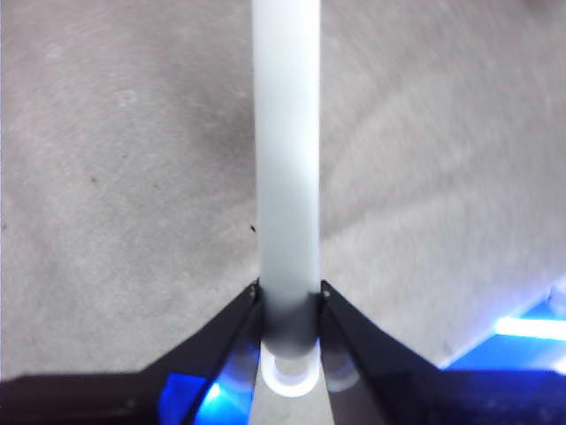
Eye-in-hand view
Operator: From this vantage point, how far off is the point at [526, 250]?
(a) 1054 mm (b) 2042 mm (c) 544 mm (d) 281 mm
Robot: d
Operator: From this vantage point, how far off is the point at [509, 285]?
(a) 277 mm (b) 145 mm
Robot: a
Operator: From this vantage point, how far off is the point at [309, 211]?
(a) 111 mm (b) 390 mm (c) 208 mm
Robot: a
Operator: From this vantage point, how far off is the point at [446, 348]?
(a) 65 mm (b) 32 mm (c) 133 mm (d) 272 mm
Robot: d
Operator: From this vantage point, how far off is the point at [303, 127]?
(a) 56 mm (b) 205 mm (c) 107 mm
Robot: c
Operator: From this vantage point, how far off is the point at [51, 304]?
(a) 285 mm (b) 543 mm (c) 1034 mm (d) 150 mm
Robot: a
